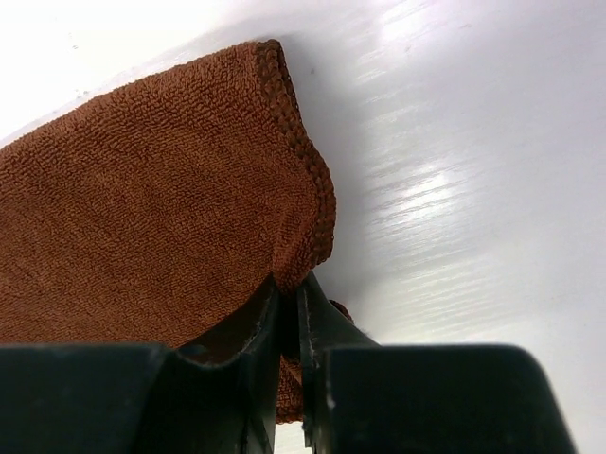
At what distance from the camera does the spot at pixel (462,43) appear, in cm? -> 11.1 centimeters
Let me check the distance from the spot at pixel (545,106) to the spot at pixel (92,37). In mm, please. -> 142 millimeters
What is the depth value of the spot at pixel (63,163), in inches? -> 5.0 inches
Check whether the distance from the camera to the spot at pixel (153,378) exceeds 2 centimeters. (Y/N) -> Y
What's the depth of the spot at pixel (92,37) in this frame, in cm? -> 11.2 centimeters
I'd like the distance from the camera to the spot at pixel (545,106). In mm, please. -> 118 millimeters
